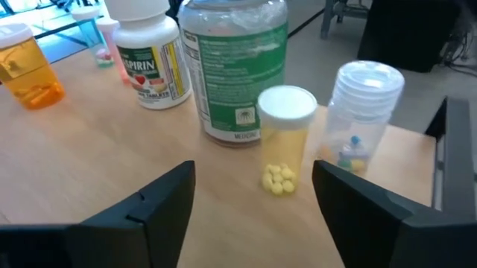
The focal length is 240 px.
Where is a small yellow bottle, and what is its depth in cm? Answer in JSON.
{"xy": [285, 139], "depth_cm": 11.7}
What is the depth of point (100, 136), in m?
0.193
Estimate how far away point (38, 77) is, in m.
0.217
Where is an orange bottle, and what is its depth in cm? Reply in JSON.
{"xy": [29, 74], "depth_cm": 21.1}
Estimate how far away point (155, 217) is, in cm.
6.5
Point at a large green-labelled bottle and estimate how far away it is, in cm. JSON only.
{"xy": [235, 68], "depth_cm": 12.9}
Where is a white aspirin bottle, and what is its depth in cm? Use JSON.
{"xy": [150, 62], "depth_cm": 18.3}
